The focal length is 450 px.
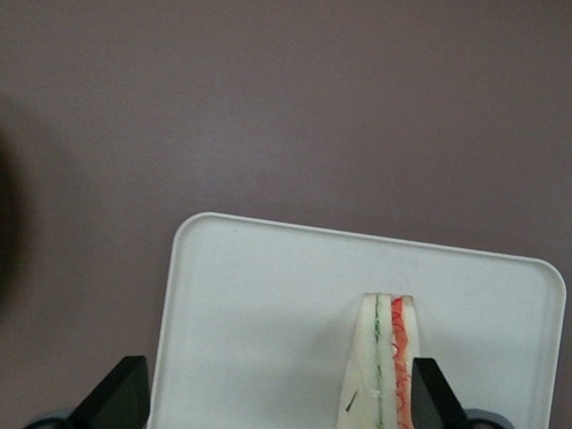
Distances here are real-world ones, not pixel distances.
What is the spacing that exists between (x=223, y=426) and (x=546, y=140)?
420mm

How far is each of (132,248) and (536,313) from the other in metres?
0.398

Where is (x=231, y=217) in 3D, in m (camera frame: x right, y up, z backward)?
(-0.051, -0.003, -0.431)

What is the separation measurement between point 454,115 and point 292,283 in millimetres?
228

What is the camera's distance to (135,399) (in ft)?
0.463

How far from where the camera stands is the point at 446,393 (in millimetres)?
119

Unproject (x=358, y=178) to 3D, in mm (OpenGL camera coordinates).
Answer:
(70, 35, -432)

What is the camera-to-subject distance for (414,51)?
43.3 cm

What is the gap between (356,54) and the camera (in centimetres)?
43.6

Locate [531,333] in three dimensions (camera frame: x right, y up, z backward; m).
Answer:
(0.239, -0.116, -0.417)

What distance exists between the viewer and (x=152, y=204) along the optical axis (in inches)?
17.33

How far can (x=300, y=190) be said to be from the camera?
1.425ft

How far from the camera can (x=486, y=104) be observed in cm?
42.8

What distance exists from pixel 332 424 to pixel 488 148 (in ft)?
1.013

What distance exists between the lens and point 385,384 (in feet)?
1.364

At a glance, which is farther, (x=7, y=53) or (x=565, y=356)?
(x=7, y=53)

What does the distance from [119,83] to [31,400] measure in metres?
0.315

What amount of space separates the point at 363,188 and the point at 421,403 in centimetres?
31.5

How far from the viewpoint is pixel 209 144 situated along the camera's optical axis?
0.440 metres
